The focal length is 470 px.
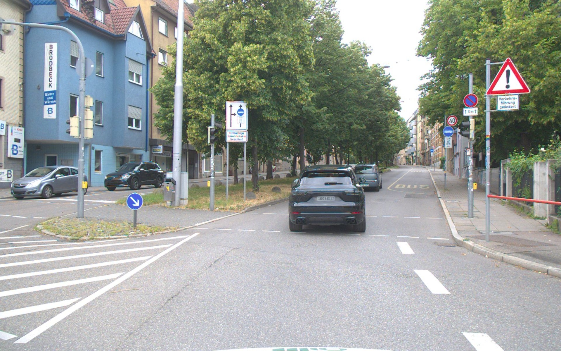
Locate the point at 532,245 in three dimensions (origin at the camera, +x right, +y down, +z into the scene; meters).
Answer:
(4.90, 1.38, 9.34)

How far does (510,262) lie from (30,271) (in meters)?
7.88

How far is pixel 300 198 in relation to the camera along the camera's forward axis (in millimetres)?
11299

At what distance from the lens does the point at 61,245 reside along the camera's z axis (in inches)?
396

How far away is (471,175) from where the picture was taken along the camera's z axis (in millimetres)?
35471

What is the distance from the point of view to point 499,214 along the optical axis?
1496cm

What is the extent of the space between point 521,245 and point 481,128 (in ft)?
55.1

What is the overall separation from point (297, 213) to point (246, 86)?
8845 mm

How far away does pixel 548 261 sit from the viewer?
7818 millimetres

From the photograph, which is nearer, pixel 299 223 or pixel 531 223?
pixel 299 223

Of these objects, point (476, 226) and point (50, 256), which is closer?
point (50, 256)

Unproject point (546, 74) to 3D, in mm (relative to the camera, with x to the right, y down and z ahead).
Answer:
(12169, -4358, 21949)

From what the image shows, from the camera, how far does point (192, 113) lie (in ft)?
65.7

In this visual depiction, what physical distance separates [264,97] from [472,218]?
378 inches

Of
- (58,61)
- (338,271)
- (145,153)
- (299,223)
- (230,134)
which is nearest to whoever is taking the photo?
(338,271)

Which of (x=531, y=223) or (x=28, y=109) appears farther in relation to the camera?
(x=28, y=109)

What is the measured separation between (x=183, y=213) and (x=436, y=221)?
8437 millimetres

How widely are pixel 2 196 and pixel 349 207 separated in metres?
19.3

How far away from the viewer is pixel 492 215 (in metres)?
14.7

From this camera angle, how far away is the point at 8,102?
91.6ft

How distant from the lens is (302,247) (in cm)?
966

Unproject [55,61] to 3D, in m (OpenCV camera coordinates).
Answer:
(-14.33, -6.61, 29.38)

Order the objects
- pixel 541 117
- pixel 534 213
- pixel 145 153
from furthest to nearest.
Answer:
1. pixel 145 153
2. pixel 541 117
3. pixel 534 213
